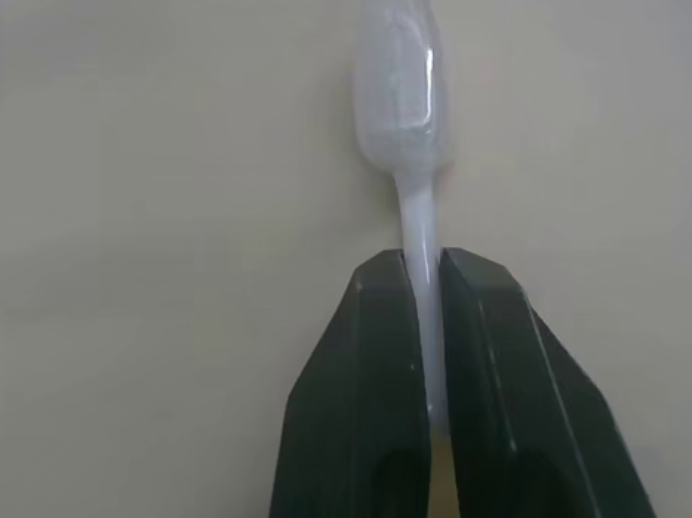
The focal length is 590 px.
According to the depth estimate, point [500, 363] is 2.5 inches from the camera.
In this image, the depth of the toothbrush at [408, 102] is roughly 3.9 inches.
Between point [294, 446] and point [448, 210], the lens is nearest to point [294, 446].
